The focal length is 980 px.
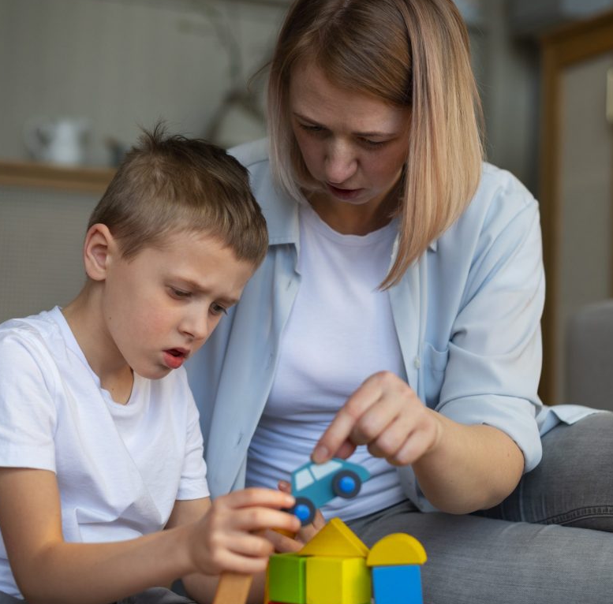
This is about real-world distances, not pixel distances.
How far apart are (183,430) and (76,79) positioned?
98.9 inches

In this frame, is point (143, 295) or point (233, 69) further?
point (233, 69)

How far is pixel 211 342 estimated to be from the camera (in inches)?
58.7

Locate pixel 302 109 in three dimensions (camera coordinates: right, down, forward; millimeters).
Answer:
(-5, -251, 1273)

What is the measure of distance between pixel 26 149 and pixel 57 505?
2.61 m

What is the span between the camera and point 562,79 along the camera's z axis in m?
3.84

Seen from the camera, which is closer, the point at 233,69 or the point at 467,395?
the point at 467,395

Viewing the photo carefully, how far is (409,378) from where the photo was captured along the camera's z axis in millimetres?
1415

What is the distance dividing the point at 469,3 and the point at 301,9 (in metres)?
2.95

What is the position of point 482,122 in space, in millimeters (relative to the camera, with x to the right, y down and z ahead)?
(261, -267, 1452)

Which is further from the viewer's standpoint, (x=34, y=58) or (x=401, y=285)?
(x=34, y=58)

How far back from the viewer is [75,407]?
108 cm

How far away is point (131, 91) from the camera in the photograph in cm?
356

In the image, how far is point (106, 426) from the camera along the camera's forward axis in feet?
3.62

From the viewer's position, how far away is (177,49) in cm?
364

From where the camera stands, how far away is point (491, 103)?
4.21 metres

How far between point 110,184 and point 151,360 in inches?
9.9

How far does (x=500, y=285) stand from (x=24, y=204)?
6.95 feet

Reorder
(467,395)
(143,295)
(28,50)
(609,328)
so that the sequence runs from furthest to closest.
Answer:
1. (28,50)
2. (609,328)
3. (467,395)
4. (143,295)

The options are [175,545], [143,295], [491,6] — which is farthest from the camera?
[491,6]

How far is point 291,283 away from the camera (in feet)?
4.79

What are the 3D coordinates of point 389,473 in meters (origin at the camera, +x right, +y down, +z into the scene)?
(0.12, 0.26, 1.47)

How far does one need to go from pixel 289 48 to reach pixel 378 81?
0.48ft
